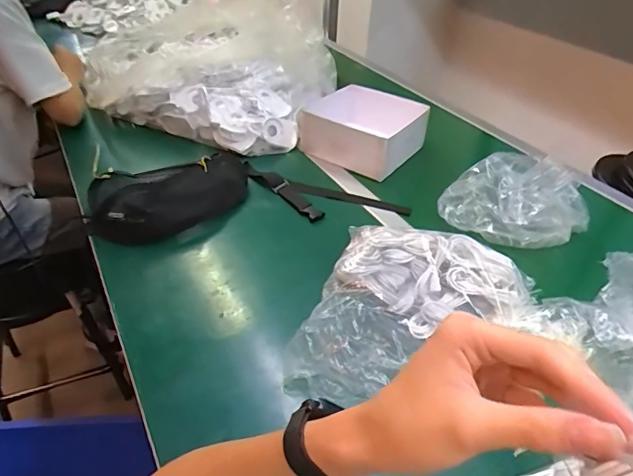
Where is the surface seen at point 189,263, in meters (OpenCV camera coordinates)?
(-0.201, 0.040, 0.728)

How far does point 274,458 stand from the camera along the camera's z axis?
308 millimetres

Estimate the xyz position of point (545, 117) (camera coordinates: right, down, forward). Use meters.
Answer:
(0.814, -0.429, 1.634)

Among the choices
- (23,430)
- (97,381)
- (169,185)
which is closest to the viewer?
(169,185)

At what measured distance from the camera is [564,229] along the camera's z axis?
0.748 m

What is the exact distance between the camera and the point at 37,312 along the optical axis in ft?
3.918

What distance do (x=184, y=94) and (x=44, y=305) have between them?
2.161ft

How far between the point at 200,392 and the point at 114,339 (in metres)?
0.942

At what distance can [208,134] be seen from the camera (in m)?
1.017

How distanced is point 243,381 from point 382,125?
665 mm

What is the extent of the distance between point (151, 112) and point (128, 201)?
368 mm

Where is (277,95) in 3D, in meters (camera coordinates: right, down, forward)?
(-0.090, -0.327, 1.059)

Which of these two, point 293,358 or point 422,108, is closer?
point 293,358

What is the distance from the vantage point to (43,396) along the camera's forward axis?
132.2 centimetres

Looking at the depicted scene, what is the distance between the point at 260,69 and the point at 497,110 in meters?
1.041

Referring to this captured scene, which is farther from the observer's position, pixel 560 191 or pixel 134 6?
pixel 134 6

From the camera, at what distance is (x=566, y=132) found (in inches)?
64.32

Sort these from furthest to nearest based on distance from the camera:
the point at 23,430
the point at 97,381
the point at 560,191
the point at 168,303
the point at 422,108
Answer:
the point at 97,381
the point at 23,430
the point at 422,108
the point at 560,191
the point at 168,303

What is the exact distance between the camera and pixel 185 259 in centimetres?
73.4

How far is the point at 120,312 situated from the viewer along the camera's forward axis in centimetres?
64.7

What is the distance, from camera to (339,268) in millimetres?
628

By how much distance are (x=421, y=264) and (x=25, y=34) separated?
0.922 meters

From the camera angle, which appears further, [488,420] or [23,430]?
[23,430]
